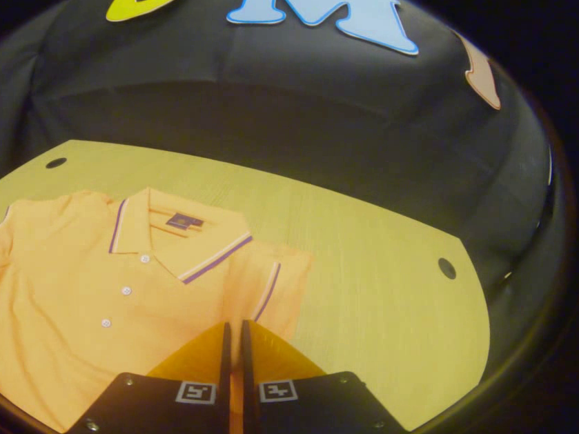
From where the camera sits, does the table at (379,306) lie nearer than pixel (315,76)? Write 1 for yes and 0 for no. 1
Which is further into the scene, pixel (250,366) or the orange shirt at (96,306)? The orange shirt at (96,306)
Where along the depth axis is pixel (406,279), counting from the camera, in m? Approx. 0.279 m
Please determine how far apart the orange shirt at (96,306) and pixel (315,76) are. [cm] Approx. 46.8 cm
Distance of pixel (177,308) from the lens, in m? Approx. 0.155 m
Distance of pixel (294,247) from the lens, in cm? Approx. 26.8 cm
